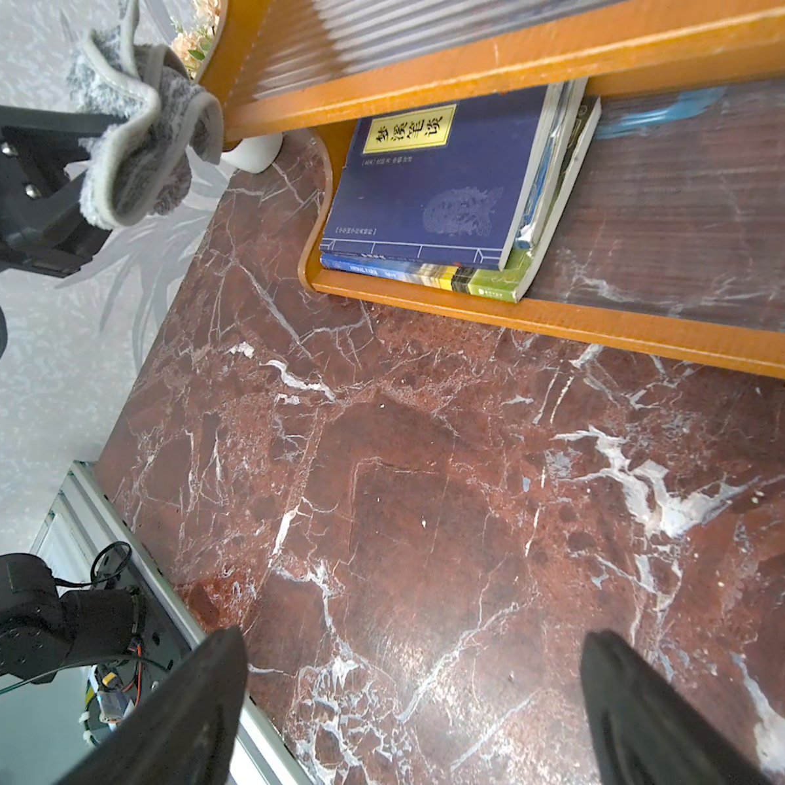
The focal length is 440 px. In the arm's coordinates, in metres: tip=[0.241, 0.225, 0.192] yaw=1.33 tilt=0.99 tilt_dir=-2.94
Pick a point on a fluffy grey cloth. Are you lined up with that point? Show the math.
Fluffy grey cloth: at (125, 80)
Spot straight below the gripper: (601, 615)
Offset right in the picture ≈ -0.150 m
Offset up in the picture ≈ 0.238 m
Picture right, in the arm's axes = (cos(yaw), sin(yaw)) = (cos(1.33), sin(1.33)) = (0.238, 0.971)
Picture up, in the arm's axes = (-sin(yaw), cos(yaw)) = (-0.971, 0.238)
Move = offset right × picture right + offset up × picture up = -0.150 × (0.238, 0.971) + 0.238 × (-0.971, 0.238) = (-0.267, -0.089) m
Goal = tip + move = (0.241, 0.225) + (-0.267, -0.089) = (-0.026, 0.136) m
Distance to move = √((-0.267)² + (-0.089)²) = 0.281 m
Lined up (within 0.02 m)? 0.281 ≥ 0.02, so no
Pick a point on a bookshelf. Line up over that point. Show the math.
Bookshelf: at (291, 74)
Spot straight below the gripper: (601, 615)
Offset right in the picture ≈ -0.109 m
Offset up in the picture ≈ 0.292 m
Picture right, in the arm's axes = (cos(yaw), sin(yaw)) = (cos(1.33), sin(1.33)) = (0.238, 0.971)
Picture up, in the arm's axes = (-sin(yaw), cos(yaw)) = (-0.971, 0.238)
Move = offset right × picture right + offset up × picture up = -0.109 × (0.238, 0.971) + 0.292 × (-0.971, 0.238) = (-0.309, -0.036) m
Goal = tip + move = (0.241, 0.225) + (-0.309, -0.036) = (-0.068, 0.189) m
Distance to move = √((-0.309)² + (-0.036)²) = 0.311 m
Lined up before moving (within 0.02 m)? 0.311 ≥ 0.02, so no
